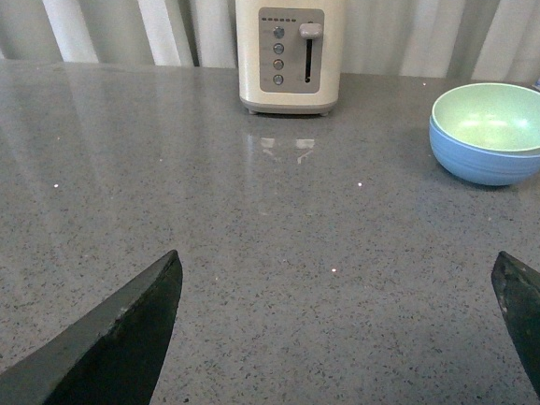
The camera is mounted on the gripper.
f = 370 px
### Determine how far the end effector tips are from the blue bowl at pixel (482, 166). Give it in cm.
around 34.6 centimeters

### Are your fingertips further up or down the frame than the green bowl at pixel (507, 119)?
down

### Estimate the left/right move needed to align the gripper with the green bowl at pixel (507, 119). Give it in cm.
right 24.5 centimeters

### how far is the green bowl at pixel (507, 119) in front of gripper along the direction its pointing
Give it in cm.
around 35.1 centimeters

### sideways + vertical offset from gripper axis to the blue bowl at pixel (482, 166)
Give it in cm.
right 18.6 centimeters, down 10.9 centimeters

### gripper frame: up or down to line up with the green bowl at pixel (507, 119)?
down

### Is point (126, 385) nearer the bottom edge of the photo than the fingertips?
yes

